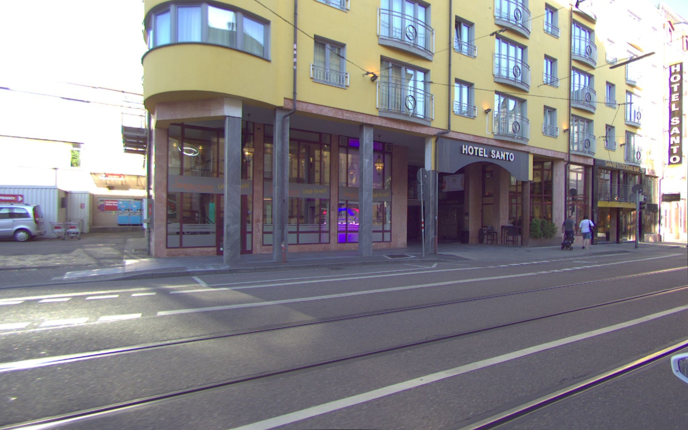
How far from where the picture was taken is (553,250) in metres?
15.9

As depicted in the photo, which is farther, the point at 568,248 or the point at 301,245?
the point at 568,248

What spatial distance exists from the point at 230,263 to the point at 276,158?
4266mm

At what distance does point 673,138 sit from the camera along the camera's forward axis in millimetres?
27242

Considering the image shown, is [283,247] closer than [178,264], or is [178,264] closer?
[178,264]

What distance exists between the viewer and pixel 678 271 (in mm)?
9618

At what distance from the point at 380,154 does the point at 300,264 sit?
834cm

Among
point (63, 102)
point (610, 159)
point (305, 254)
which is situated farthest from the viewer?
point (63, 102)

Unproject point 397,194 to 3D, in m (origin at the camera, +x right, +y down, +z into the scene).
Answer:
(2.61, -1.13, 18.08)

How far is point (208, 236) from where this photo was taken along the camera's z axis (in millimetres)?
13376

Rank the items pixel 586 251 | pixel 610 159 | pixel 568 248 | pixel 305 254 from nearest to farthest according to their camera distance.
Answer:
pixel 305 254 < pixel 586 251 < pixel 568 248 < pixel 610 159

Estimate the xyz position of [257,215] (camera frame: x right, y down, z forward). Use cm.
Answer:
(-361, -9, 1432)

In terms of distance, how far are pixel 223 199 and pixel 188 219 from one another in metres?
5.38

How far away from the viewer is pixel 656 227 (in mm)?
28531

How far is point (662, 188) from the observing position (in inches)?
1150

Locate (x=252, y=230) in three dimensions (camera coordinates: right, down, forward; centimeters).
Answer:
(-382, 49, 1423)

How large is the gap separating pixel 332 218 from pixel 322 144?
374cm

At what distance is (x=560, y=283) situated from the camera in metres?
7.43

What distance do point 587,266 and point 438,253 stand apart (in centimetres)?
463

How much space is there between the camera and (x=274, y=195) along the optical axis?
11.8 metres

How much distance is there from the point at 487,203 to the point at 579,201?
18.4 feet

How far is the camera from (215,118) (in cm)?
1332

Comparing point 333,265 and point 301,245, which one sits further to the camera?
point 301,245
